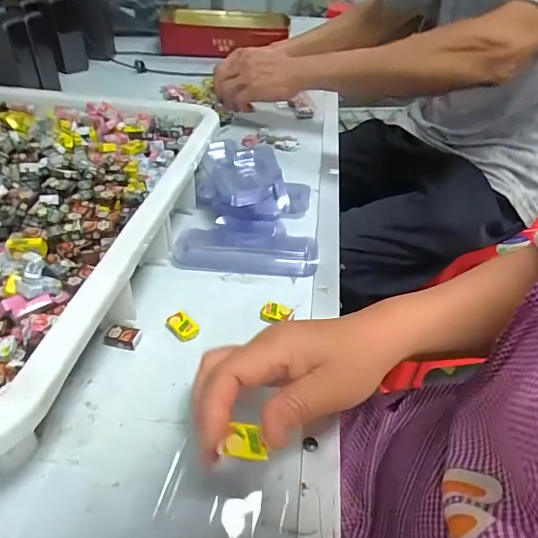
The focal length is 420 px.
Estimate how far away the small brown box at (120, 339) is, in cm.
33.6
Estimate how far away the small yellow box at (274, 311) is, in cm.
36.5
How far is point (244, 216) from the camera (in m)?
0.430
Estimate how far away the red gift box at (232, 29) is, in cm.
102.0
